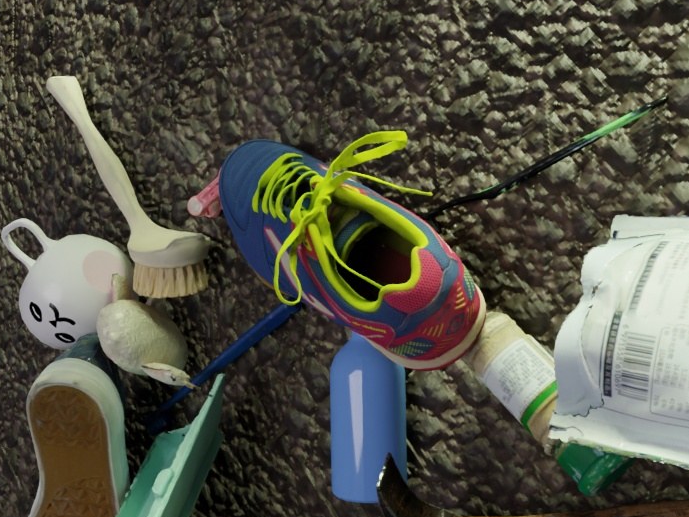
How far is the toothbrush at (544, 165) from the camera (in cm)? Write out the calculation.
Opposite edges: (425, 219), (667, 101)
Physical size across the view ≈ 15.8 cm
Apparent size = sqrt((667 - 425)^2 + (219 - 101)^2) = 269 px
Focal length ≈ 920 px
Depth = focal length * physical size / apparent size = 920 * 15.8 / 269 = 54.0 cm
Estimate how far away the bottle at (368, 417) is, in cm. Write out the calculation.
Opposite edges: (358, 334), (361, 503)
Physical size across the view ≈ 10.8 cm
Apparent size = sqrt((361 - 358)^2 + (503 - 334)^2) = 169 px
Depth = focal length * physical size / apparent size = 920 * 10.8 / 169 = 58.8 cm
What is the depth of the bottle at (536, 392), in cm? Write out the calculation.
Opposite edges: (481, 327), (618, 477)
Physical size across the view ≈ 11.3 cm
Apparent size = sqrt((618 - 481)^2 + (477 - 327)^2) = 203 px
Depth = focal length * physical size / apparent size = 920 * 11.3 / 203 = 51.2 cm
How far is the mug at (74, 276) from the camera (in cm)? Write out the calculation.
Opposite edges: (1, 232), (130, 287)
Physical size across the view ≈ 11.3 cm
Apparent size = sqrt((130 - 1)^2 + (287 - 232)^2) = 140 px
Depth = focal length * physical size / apparent size = 920 * 11.3 / 140 = 74.3 cm
